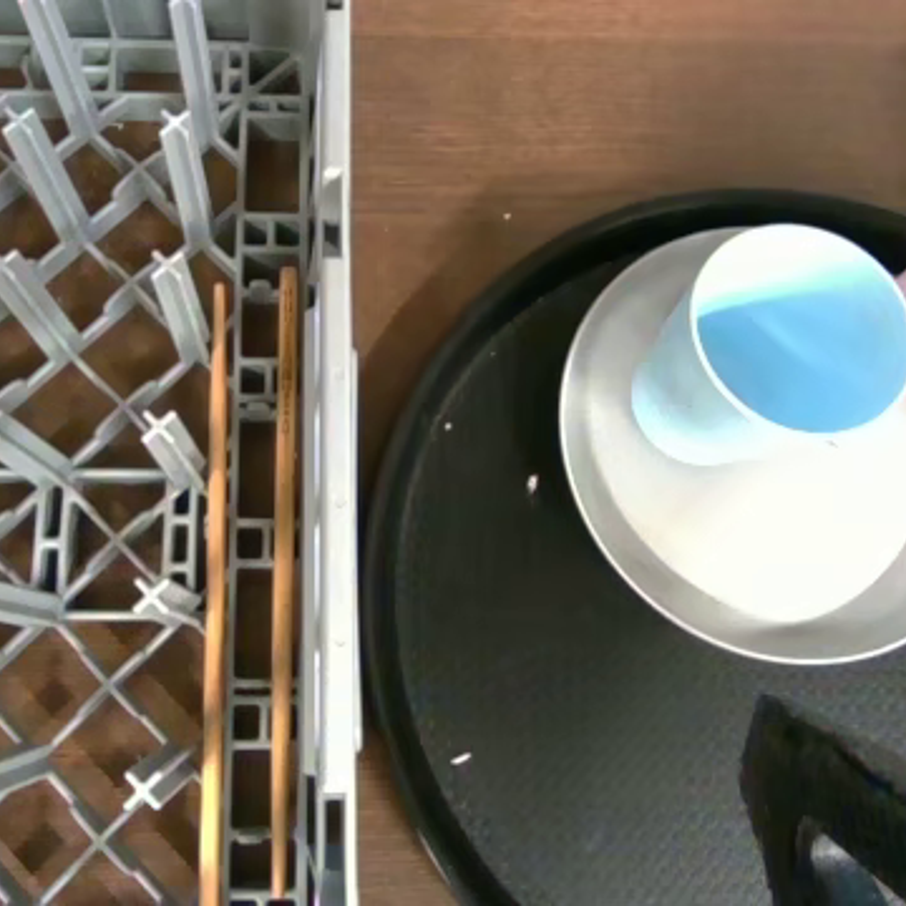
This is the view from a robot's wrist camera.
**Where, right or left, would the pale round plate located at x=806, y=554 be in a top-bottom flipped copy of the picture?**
right

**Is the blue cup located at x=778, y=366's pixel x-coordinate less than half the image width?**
no

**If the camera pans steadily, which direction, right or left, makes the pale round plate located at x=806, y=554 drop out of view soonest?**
left

